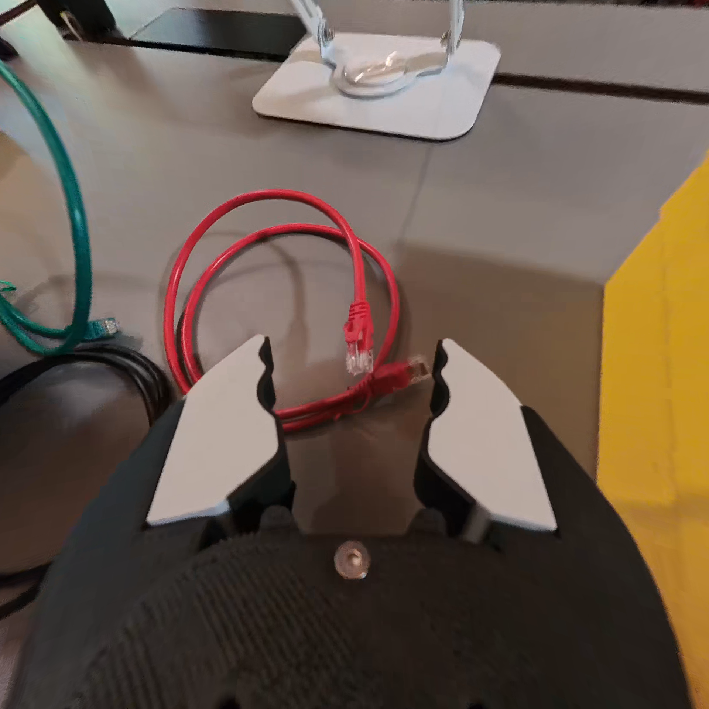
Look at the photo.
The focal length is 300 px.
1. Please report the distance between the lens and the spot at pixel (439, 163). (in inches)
9.9 inches
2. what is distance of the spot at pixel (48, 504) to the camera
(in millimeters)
165 millimeters
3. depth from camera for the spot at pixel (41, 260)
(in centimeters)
24.7 centimeters
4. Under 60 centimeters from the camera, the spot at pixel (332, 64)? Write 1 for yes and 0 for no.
1
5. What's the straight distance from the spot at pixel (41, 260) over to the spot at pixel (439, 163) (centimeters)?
34.1 centimeters
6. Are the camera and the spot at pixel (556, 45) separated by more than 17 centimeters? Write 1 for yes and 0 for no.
1
